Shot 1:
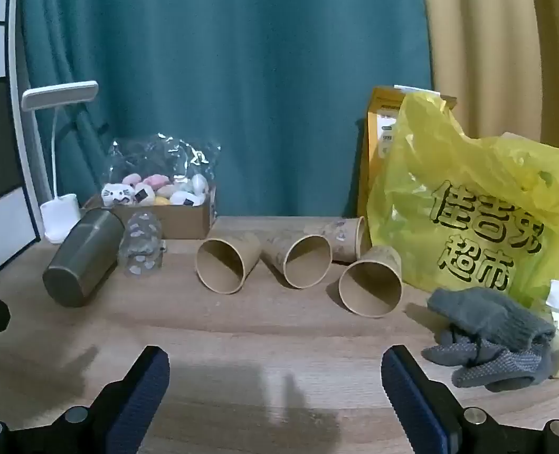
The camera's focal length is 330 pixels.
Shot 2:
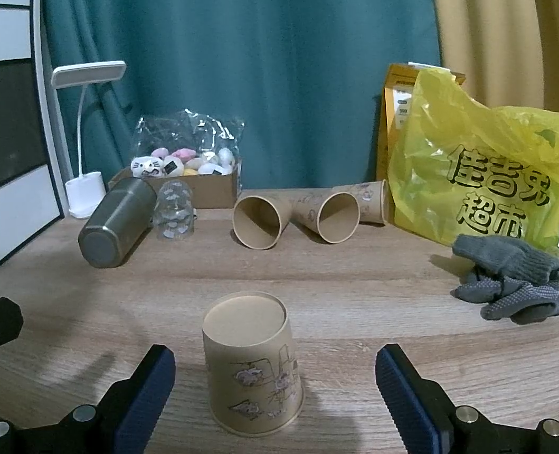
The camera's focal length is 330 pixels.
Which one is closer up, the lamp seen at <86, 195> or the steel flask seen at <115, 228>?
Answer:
The steel flask.
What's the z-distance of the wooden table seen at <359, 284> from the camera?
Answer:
Roughly 347 mm.
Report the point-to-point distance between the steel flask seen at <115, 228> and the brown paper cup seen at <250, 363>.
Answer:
Roughly 308 mm.
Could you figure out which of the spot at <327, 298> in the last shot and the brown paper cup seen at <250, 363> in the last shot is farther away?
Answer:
The spot at <327, 298> in the last shot.
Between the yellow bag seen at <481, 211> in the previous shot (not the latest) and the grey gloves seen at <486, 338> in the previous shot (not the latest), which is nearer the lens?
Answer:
The grey gloves.
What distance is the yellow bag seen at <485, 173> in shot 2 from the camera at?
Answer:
Roughly 390 mm.
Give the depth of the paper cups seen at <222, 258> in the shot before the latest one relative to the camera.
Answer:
Roughly 444 mm.
